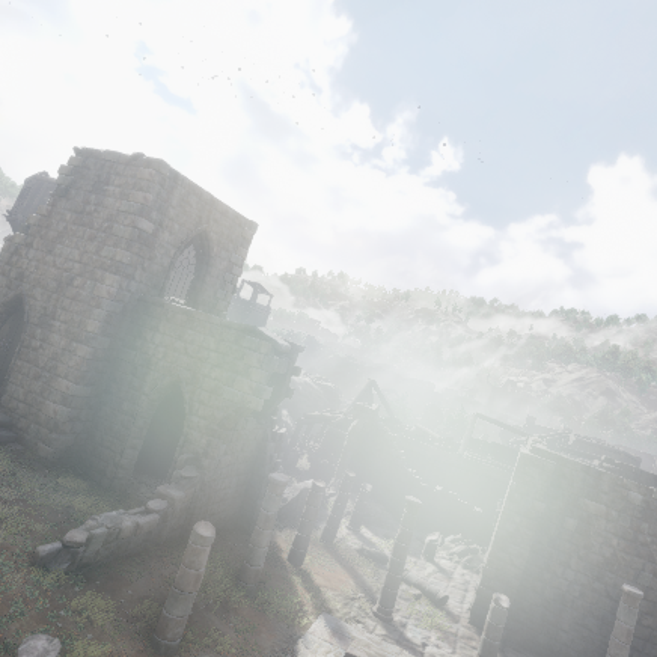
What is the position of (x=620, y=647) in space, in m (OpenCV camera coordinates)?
(8.49, 9.25, 13.36)

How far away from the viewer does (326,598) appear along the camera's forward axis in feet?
52.3

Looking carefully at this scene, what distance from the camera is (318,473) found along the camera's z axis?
119ft

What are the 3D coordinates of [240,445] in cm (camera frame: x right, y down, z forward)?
(-289, 399, 1712)

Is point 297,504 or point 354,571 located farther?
point 297,504

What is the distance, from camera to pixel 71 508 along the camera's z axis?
14.3 metres

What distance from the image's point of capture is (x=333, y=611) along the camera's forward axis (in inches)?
610

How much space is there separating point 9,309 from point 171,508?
33.1ft

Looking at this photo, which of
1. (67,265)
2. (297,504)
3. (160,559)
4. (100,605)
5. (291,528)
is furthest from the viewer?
(297,504)

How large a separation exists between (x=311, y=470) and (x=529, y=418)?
43533 mm

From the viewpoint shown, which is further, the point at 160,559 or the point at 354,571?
the point at 354,571

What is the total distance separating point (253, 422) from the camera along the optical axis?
17.4 m

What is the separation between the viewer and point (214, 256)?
67.3 feet

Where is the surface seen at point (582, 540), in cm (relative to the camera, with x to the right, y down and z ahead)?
(920, 764, 1665)

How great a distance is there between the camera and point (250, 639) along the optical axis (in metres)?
12.6

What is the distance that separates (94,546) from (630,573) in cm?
1676

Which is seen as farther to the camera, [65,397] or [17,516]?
[65,397]

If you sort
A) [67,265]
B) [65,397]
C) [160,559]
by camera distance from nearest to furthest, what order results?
[160,559] < [65,397] < [67,265]

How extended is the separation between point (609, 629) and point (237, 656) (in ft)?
41.9

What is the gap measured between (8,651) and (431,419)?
63.8 meters

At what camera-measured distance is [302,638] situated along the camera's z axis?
13642 mm

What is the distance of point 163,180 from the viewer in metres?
17.3

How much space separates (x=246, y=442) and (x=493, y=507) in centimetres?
2219
